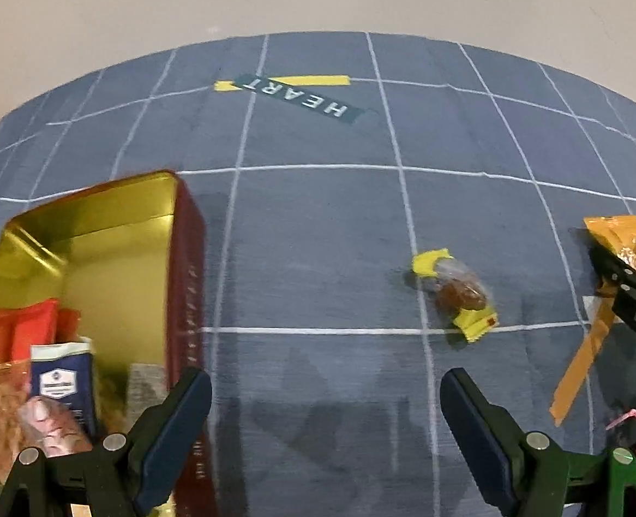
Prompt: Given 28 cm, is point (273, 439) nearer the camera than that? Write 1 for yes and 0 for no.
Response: 1

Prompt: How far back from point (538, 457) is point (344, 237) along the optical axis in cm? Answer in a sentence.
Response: Relative to point (538, 457), point (344, 237) is further back by 16.3 cm.

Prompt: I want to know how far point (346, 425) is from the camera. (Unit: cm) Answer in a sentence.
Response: From the viewpoint of this photo, point (346, 425) is 16.4 cm away.

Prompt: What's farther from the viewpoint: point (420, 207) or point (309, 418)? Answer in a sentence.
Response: Measured from the camera, the farther of point (420, 207) and point (309, 418) is point (420, 207).

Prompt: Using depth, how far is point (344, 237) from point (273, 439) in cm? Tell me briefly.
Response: Straight-line distance, point (344, 237) to point (273, 439): 13.2 cm.

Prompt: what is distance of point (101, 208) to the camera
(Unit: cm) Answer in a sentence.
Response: Point (101, 208) appears at a camera distance of 20.5 cm.

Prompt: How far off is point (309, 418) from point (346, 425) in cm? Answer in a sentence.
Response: Taking depth into account, point (346, 425) and point (309, 418) are 2.1 cm apart.

